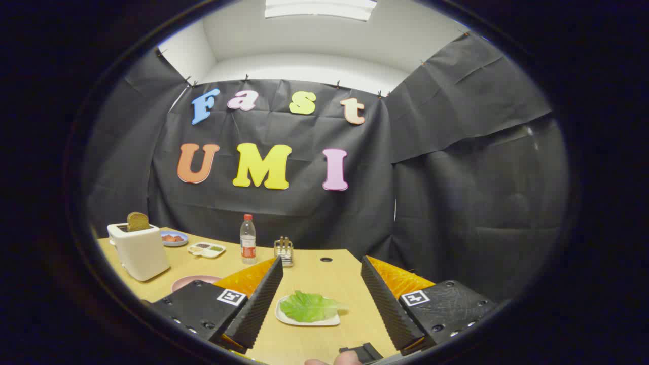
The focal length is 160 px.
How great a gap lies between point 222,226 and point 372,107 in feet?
4.84

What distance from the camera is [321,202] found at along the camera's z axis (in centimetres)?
101.8

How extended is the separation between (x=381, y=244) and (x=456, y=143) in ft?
2.85

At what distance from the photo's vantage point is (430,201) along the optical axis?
75.5 centimetres

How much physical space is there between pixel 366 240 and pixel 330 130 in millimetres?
906

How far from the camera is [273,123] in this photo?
1.01 m

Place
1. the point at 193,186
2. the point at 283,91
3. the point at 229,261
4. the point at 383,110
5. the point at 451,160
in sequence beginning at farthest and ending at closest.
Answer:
the point at 383,110, the point at 283,91, the point at 193,186, the point at 451,160, the point at 229,261

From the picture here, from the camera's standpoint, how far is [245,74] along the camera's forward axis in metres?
0.98

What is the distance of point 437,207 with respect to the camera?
70.1 centimetres

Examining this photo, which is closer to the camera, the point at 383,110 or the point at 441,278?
the point at 441,278

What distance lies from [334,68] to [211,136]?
4.277 feet

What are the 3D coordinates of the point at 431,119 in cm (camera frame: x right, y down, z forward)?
(58.6, -42.9, 72.4)

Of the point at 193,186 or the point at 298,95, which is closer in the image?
the point at 193,186

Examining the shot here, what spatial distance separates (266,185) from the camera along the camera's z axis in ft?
3.12

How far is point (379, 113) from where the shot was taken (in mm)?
1173

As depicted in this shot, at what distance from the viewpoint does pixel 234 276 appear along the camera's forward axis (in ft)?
0.29

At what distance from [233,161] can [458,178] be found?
1262 mm

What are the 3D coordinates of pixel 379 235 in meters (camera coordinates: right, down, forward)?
(0.340, 0.401, 1.031)

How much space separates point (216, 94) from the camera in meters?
0.88

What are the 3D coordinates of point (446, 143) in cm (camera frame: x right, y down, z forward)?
(59.5, -24.1, 64.0)

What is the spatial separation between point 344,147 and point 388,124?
17.80 inches

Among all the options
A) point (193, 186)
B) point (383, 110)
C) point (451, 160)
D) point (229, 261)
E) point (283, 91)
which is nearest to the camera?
point (229, 261)

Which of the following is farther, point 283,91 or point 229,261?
point 283,91
